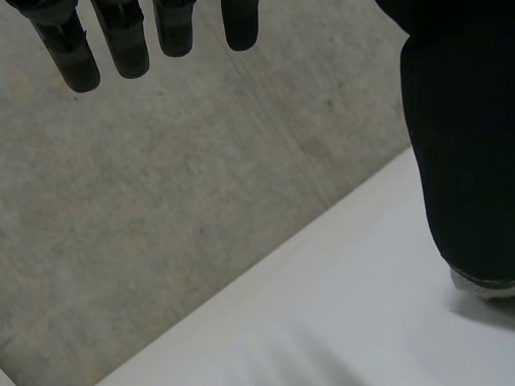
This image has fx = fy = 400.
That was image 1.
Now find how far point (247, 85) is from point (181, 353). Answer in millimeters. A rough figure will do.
425 mm
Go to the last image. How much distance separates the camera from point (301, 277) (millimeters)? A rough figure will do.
518 mm
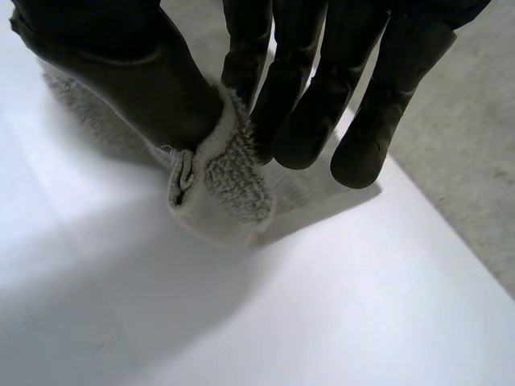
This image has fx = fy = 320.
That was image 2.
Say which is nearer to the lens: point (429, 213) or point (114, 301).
point (114, 301)
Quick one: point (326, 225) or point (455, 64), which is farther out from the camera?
point (455, 64)
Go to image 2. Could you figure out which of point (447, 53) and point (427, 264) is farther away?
point (447, 53)
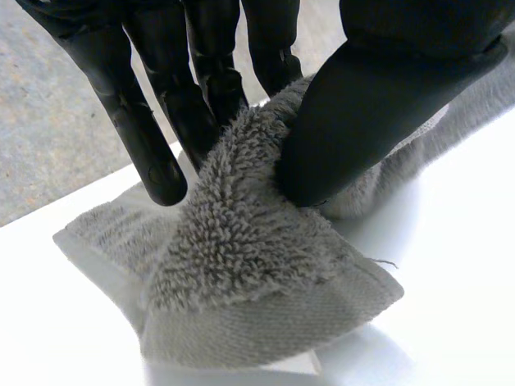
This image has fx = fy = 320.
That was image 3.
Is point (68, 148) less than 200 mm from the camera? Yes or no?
no
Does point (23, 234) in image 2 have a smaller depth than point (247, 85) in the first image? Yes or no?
yes
